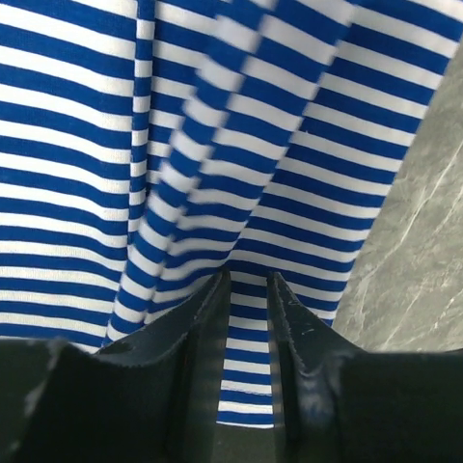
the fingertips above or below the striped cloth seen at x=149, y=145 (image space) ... below
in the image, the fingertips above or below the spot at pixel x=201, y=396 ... above
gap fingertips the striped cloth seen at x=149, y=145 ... 6.2 centimeters
